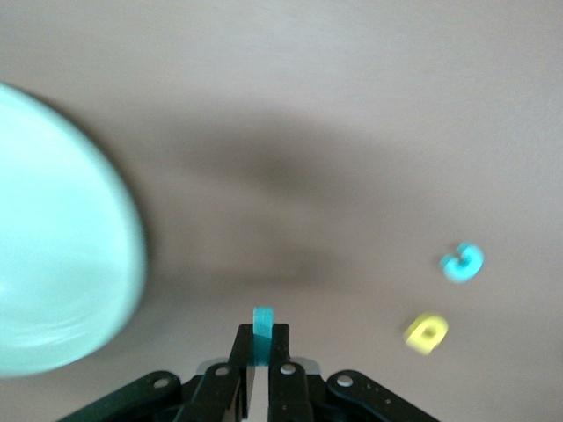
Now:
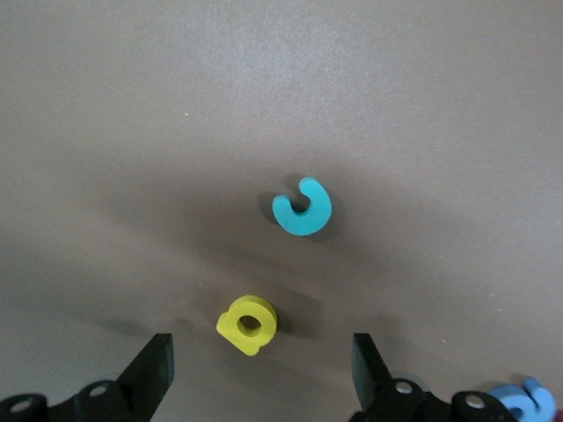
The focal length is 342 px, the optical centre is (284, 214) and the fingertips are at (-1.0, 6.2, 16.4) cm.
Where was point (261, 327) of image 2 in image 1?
[435, 333]
